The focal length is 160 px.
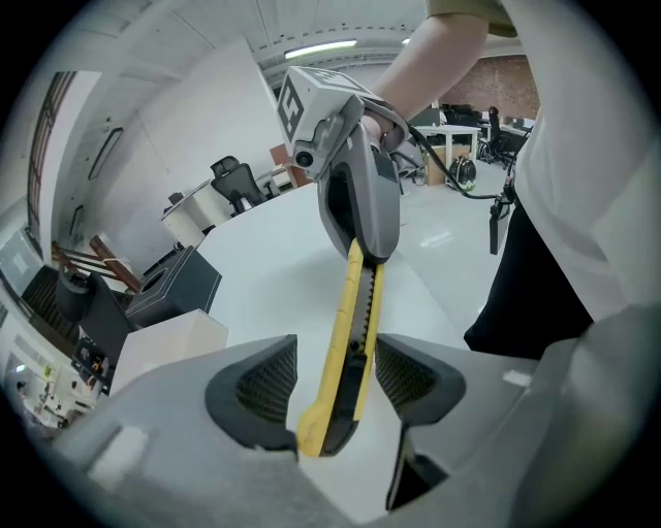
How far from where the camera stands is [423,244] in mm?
1200

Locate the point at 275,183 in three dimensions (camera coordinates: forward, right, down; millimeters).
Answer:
(1818, -750, -975)

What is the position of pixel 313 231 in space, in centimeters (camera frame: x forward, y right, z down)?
(31.8, -4.2, -5.7)

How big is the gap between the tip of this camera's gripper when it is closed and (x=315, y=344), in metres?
0.064

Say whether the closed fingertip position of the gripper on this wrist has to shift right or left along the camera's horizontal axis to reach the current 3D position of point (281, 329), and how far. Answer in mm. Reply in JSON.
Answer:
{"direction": "left", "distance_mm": 72}

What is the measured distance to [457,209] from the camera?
54.09 inches

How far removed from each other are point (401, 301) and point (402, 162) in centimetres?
14.6

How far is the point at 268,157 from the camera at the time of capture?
6.376ft

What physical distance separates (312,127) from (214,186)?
204.7cm

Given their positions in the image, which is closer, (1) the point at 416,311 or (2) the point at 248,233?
(1) the point at 416,311

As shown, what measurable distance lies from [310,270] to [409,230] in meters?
1.383

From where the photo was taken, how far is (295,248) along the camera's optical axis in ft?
0.960

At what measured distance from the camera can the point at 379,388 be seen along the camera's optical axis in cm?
11.0

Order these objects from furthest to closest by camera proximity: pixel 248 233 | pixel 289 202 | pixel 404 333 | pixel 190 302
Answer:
pixel 289 202, pixel 248 233, pixel 190 302, pixel 404 333

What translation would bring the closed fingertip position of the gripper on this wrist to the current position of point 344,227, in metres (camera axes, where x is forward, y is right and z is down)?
(0.035, 0.002, -0.083)

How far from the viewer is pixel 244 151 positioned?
179.2 cm

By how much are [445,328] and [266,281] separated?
0.833ft

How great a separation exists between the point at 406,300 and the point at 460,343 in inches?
2.74

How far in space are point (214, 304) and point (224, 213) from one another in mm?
2385

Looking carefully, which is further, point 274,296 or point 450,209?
point 450,209

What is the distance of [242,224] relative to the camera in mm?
502

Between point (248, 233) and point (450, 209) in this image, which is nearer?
point (248, 233)

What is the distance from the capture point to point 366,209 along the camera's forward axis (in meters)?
0.096

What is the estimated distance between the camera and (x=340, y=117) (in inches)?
3.81

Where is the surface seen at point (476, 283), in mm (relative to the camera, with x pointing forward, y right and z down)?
(841, 981, 169)

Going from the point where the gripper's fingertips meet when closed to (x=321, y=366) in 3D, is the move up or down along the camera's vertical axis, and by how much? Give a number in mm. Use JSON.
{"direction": "down", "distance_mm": 53}

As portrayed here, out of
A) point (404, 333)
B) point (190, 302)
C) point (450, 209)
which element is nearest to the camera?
point (404, 333)
